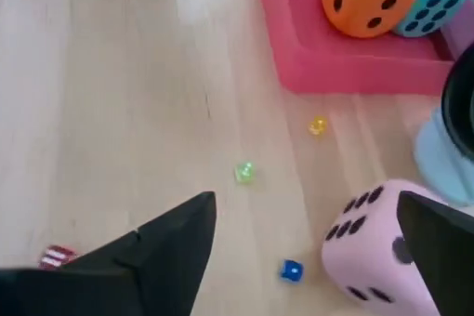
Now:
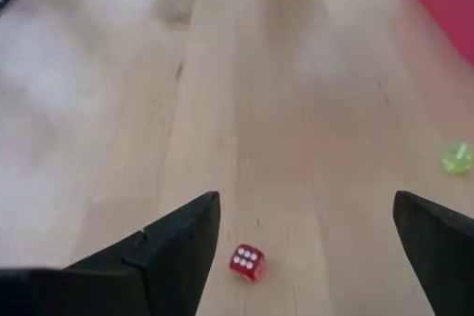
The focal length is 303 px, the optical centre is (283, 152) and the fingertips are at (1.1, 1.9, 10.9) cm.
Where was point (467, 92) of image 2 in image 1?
[272, 113]
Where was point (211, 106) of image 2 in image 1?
[28, 101]
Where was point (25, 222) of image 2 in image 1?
out of view
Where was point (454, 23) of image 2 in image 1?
[277, 49]
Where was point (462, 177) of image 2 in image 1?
[246, 186]
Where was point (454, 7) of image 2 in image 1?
[278, 36]
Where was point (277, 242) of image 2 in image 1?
[90, 241]
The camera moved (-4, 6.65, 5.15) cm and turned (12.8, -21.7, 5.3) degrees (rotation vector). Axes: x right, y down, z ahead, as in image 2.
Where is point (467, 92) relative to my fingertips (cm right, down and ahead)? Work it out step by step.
Same point in image 1: (272, 113)
Lens distortion: small
Corrected for the turn = (272, 113) rotated by (-12.8, 21.7, -5.3) degrees = (391, 177)
Disparity in y = 177 - 92 = 85 px
Pixels from centre = 177 - 152 = 25 px
Depth = (focal length * move down - pixels from centre * move ahead) / disparity = (303 * 6.65 - 25 * 5.15) / 85 = (2014.95 - 128.75) / 85 = 1886.2 / 85 = 22.2 cm
Right of the camera ≈ 13.7 cm
Down from the camera ≈ -4.4 cm
From the fingertips = (right, down, depth) - fingertips = (13.7, -4.4, 22.2) - (1.1, 1.9, 10.9) = (12.6, -6.3, 11.3) cm
Would the fingertips close on that exact spot? no
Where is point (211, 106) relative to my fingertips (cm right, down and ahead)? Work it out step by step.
Same point in image 1: (28, 101)
Lens distortion: small
Corrected for the turn = (28, 101) rotated by (-12.8, 21.7, -5.3) degrees = (183, 187)
Disparity in y = 187 - 106 = 81 px
Pixels from centre = 187 - 152 = 35 px
Depth = (focal length * move down - pixels from centre * move ahead) / disparity = (303 * 6.65 - 35 * 5.15) / 81 = (2014.95 - 180.25) / 81 = 1834.7 / 81 = 22.7 cm
Right of the camera = (x - centre x) * depth / focal length = (211 - 283) * 22.7 / 303 = -5.4 cm
Down from the camera = (y - centre y) * depth / focal length = (106 - 152) * 22.7 / 303 = -3.4 cm
From the fingertips = (right, down, depth) - fingertips = (-5.4, -3.4, 22.7) - (1.1, 1.9, 10.9) = (-6.5, -5.3, 11.8) cm
Would the fingertips close on that exact spot? no
